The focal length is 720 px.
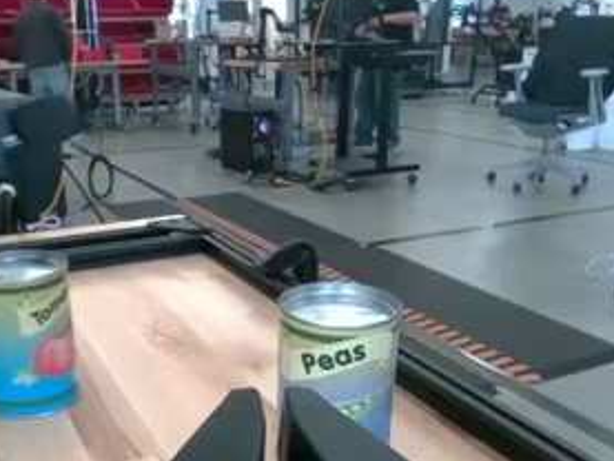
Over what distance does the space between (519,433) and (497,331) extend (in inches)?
92.15

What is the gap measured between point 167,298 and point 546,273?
2.915 meters

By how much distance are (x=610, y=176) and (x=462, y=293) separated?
2.470m

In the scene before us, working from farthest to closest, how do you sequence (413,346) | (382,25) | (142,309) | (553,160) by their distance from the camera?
(553,160), (382,25), (142,309), (413,346)

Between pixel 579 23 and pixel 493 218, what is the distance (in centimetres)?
137.9

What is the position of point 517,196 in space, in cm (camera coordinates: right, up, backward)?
(127.5, 19.6, -468.6)

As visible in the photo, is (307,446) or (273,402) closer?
(307,446)

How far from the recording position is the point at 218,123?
17.269ft

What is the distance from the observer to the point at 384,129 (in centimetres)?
480.8

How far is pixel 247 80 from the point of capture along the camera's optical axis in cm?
507.0

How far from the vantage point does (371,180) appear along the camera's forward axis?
16.526ft

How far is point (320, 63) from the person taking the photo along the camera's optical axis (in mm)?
4774

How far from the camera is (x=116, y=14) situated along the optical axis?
485.2cm

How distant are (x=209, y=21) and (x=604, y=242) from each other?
2.883 m

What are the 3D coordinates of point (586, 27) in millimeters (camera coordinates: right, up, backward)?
(1630, 1188, -4659)

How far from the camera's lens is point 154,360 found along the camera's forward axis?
553 mm

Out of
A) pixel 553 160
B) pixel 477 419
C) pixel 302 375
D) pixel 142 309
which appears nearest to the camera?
pixel 302 375

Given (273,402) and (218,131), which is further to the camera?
(218,131)

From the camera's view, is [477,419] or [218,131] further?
[218,131]

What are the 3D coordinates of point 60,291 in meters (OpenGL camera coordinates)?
(-0.166, -0.041, -0.465)

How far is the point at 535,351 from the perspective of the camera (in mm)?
2549

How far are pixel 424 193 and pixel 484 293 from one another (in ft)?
5.654

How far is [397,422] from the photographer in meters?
0.476
